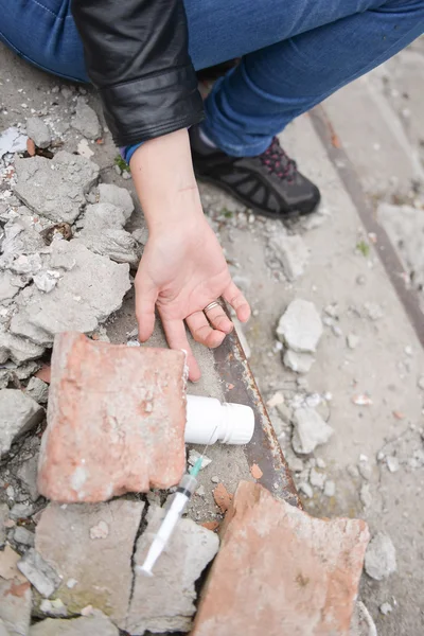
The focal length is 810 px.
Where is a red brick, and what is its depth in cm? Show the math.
Location: (112, 420)
Opposite edges: (85, 500), (138, 348)
Apparent size = sqrt((138 - 85)**2 + (500 - 348)**2) = 161 px
Physical size ~ 13.3 cm
Distance from the camera = focal length * physical size / apparent size = 810 * 13.3 / 161 = 66.9 cm
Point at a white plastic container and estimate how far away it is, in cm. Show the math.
Location: (217, 420)
Opposite edges: (187, 417), (253, 427)
Apparent size = sqrt((253 - 187)**2 + (427 - 417)**2) = 67 px
Physical size ~ 6.1 cm
Distance from the camera = focal length * physical size / apparent size = 810 * 6.1 / 67 = 73.7 cm
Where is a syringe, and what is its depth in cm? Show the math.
Location: (172, 515)
Opposite edges: (143, 573), (215, 428)
Apparent size = sqrt((215 - 143)**2 + (573 - 428)**2) = 162 px
Physical size ~ 13.5 cm
Distance from the camera = focal length * physical size / apparent size = 810 * 13.5 / 162 = 67.5 cm
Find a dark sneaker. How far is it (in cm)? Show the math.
Location: (257, 178)
Opposite edges: (192, 152), (318, 202)
Apparent size = sqrt((318 - 192)**2 + (202 - 152)**2) = 136 px
Physical size ~ 17.2 cm
Distance from the camera = focal length * physical size / apparent size = 810 * 17.2 / 136 = 102.4 cm
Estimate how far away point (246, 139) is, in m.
0.962
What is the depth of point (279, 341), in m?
0.977
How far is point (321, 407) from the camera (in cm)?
95.5
